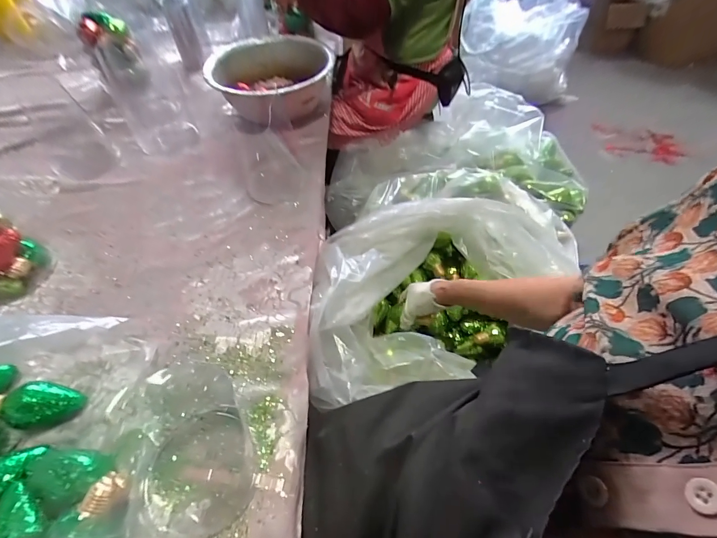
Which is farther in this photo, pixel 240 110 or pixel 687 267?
pixel 240 110

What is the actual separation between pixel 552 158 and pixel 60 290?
3.855 ft

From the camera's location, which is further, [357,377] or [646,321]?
[357,377]

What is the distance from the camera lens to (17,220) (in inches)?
25.72

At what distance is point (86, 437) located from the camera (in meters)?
0.419

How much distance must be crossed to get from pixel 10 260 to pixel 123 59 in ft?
1.911

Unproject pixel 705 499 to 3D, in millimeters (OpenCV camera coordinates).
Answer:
(132, 88, 134)

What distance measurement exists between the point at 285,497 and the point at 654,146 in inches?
95.06

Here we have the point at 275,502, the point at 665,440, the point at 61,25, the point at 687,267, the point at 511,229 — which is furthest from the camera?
the point at 61,25

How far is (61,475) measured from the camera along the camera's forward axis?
358mm

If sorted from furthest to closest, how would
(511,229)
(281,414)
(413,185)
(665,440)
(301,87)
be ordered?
(413,185) → (301,87) → (511,229) → (281,414) → (665,440)

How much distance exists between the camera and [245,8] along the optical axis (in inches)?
39.65

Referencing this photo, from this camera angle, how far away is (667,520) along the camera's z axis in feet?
0.455

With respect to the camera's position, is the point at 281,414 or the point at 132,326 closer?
the point at 281,414

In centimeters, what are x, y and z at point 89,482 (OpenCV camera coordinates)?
(-27.5, 21.8, 35.8)

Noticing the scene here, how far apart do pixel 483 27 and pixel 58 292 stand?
2.500 m

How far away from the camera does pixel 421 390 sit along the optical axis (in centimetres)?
43.0

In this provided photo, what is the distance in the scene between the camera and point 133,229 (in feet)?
2.075

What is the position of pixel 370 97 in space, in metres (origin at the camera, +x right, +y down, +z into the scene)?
(0.034, -0.499, 1.019)

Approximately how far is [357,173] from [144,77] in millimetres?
639

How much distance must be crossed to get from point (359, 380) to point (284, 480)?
18.7 cm

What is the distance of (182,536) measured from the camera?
0.350 metres

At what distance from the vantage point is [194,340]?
0.489m
